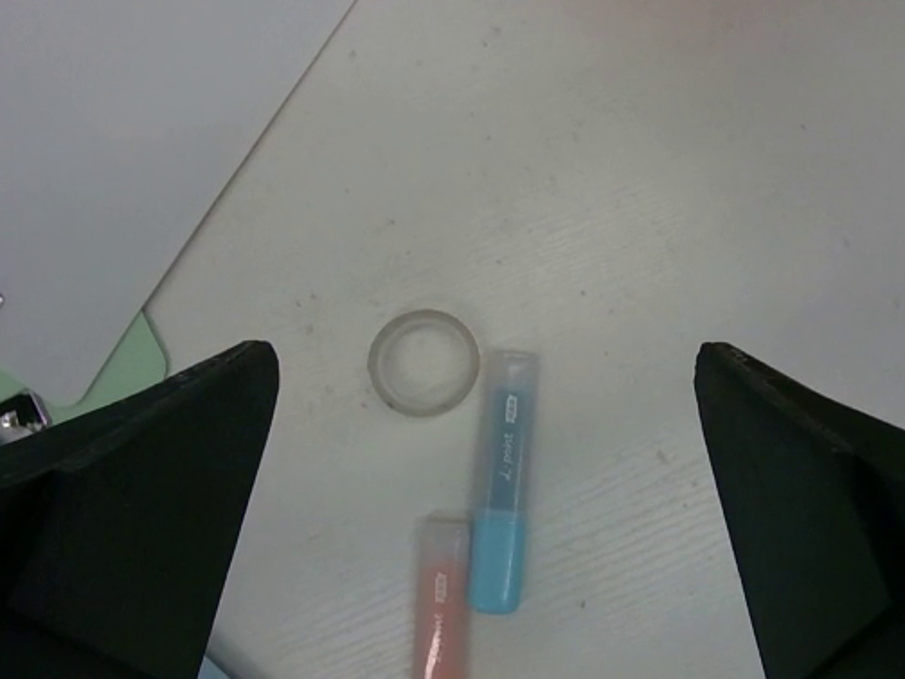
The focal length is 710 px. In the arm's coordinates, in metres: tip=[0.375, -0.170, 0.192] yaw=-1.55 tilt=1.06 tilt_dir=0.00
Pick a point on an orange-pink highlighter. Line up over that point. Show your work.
Orange-pink highlighter: at (445, 537)
Going straight down, the gripper lands at: (487, 381)
Gap right in the image ≈ -0.019 m
Gap up in the image ≈ -0.072 m
Image right, in the arm's axes = (cos(yaw), sin(yaw)) = (cos(-1.55), sin(-1.55)) = (0.021, -1.000)
Image up, in the arm's axes = (-sin(yaw), cos(yaw)) = (1.000, 0.021)
Move = gap right × image right + gap up × image up = -0.019 × (0.021, -1.000) + (-0.072) × (1.000, 0.021) = (-0.072, 0.017) m
Goal = tip + move = (0.375, -0.170) + (-0.072, 0.017) = (0.303, -0.153) m
Length of the move = √((-0.072)² + 0.017²) = 0.074 m
Lined up before moving (within 0.02 m)? 0.074 ≥ 0.02, so no
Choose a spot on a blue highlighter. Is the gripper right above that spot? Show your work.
Blue highlighter: at (513, 371)
Going straight down, the gripper lands at: (487, 381)
Gap right in the image ≈ 0.012 m
Gap up in the image ≈ 0.004 m
Image right, in the arm's axes = (cos(yaw), sin(yaw)) = (cos(-1.55), sin(-1.55)) = (0.021, -1.000)
Image up, in the arm's axes = (-sin(yaw), cos(yaw)) = (1.000, 0.021)
Move = gap right × image right + gap up × image up = 0.012 × (0.021, -1.000) + 0.004 × (1.000, 0.021) = (0.004, -0.012) m
Goal = tip + move = (0.375, -0.170) + (0.004, -0.012) = (0.379, -0.182) m
Length of the move = √(0.004² + (-0.012)²) = 0.013 m
Lined up (within 0.02 m)? 0.013 < 0.02, so yes
